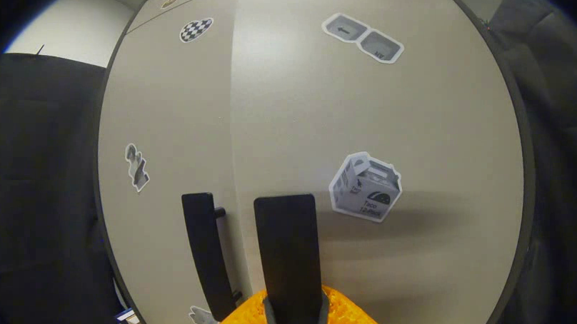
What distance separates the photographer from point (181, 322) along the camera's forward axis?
0.698ft

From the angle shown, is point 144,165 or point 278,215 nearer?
point 278,215

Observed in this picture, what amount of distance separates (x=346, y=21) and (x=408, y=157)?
13.2cm

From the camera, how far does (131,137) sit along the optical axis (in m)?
0.232

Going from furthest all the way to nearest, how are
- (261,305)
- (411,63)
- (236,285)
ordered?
(236,285) > (411,63) > (261,305)

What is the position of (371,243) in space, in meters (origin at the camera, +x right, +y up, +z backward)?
(0.057, -0.062, -0.139)

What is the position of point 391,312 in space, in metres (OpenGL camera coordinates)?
(0.083, -0.134, -0.132)

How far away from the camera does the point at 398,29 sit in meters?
0.140

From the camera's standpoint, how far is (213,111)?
0.631 feet

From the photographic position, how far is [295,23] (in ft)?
0.517

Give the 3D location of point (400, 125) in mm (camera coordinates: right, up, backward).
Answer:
(74, 30, -139)

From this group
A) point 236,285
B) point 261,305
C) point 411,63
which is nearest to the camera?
point 261,305

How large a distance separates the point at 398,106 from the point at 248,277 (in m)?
0.200

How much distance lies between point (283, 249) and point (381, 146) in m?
0.095

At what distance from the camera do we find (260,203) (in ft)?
0.374

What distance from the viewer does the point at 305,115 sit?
5.99 inches

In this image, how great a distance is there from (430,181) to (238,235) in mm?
158

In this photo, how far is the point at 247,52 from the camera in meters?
0.165

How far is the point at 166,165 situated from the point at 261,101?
0.130 m

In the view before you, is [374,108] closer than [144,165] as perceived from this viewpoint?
Yes

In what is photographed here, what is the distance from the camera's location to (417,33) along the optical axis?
5.38 inches

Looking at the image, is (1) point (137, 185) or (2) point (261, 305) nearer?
(2) point (261, 305)

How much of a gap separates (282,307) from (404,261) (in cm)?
9.3
